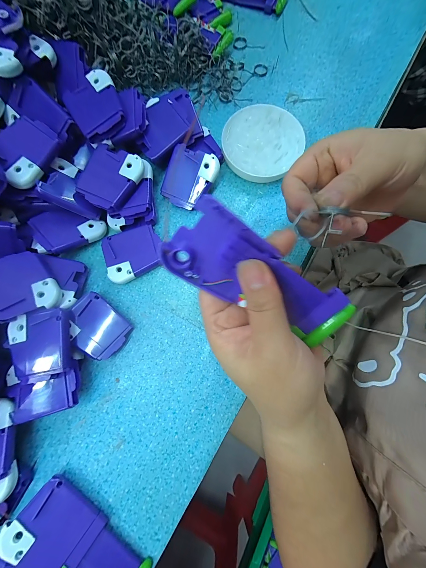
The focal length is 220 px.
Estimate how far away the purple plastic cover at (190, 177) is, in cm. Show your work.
Edge pixels: (201, 151), (181, 208)
True size ~ 6.7 cm
Apparent size = sqrt((201 - 181)**2 + (208 - 151)**2) = 60 px
Depth = focal length * true size / apparent size = 220 * 6.7 / 60 = 24.6 cm
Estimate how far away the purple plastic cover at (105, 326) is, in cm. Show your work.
Edge pixels: (72, 307), (118, 349)
True size ~ 6.3 cm
Apparent size = sqrt((118 - 72)**2 + (349 - 307)**2) = 62 px
Depth = focal length * true size / apparent size = 220 * 6.3 / 62 = 22.4 cm
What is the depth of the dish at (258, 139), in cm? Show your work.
Edge pixels: (221, 143), (306, 143)
True size ~ 9.8 cm
Apparent size = 306 - 221 = 85 px
Depth = focal length * true size / apparent size = 220 * 9.8 / 85 = 25.4 cm
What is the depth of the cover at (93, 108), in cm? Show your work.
Edge pixels: (87, 73), (120, 125)
True size ~ 6.2 cm
Apparent size = sqrt((120 - 87)**2 + (125 - 73)**2) = 62 px
Depth = focal length * true size / apparent size = 220 * 6.2 / 62 = 22.0 cm
